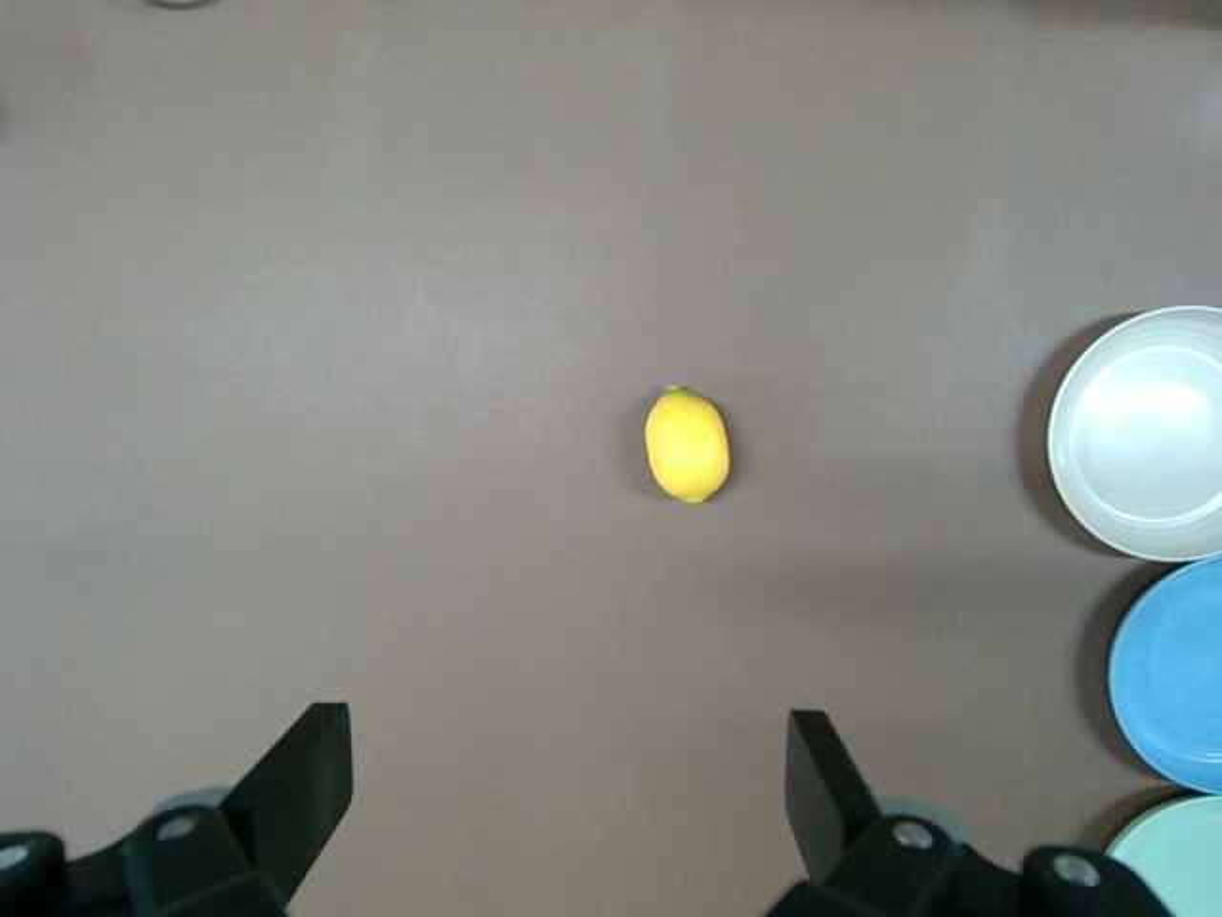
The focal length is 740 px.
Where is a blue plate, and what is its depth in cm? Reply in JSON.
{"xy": [1173, 677], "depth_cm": 59.6}
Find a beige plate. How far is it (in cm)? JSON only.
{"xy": [1146, 428], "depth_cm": 57.8}
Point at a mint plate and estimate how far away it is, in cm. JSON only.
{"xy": [1173, 860], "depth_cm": 60.7}
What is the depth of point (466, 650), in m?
0.641
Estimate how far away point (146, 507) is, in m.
0.648
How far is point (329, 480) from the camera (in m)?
0.635
